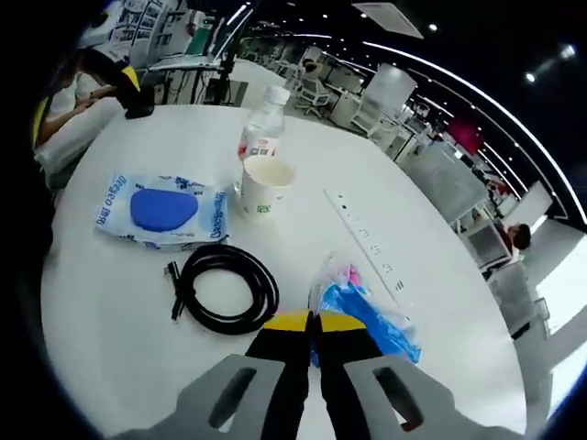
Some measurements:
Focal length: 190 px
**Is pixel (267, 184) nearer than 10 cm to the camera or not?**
No

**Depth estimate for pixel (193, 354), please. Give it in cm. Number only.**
13.8

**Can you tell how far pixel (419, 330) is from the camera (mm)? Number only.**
281

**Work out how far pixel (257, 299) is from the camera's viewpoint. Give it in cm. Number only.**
20.7

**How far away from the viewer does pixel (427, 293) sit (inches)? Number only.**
14.1

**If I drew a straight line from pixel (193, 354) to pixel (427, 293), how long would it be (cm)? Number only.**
44.0

